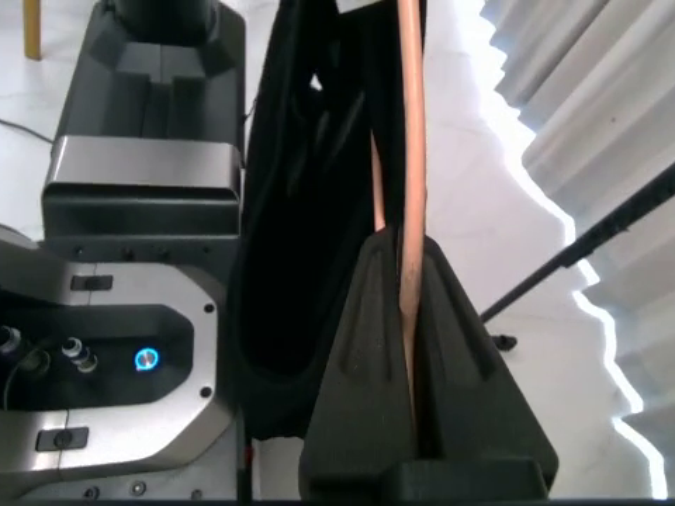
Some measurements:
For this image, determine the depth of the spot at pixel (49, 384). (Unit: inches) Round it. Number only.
12
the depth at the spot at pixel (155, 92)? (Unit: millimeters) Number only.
431
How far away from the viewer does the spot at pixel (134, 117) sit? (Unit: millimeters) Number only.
411
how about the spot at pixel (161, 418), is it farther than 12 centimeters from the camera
Yes.
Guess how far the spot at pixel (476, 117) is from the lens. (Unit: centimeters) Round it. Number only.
177
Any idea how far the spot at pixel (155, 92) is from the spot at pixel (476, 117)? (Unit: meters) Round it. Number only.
1.57
